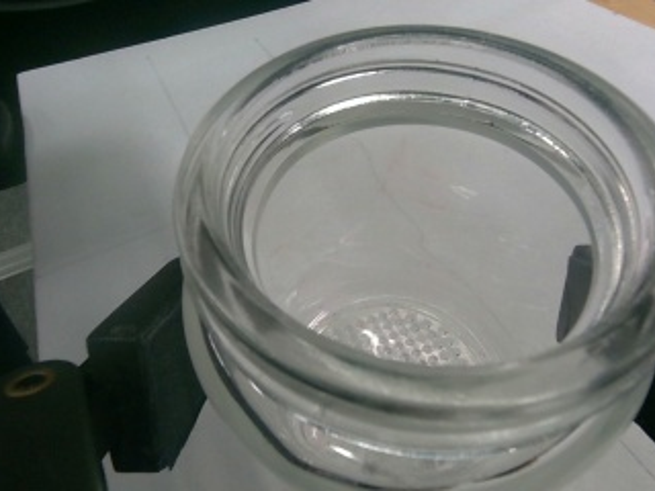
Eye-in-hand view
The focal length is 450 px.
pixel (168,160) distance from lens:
31.0 centimeters
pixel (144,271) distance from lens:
24.7 centimeters
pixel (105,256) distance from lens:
25.7 centimeters
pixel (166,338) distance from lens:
7.2 centimeters
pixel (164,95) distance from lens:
36.6 centimeters
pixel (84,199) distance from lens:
29.2 centimeters
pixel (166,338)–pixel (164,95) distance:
34.0 centimeters
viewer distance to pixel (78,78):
39.4 centimeters
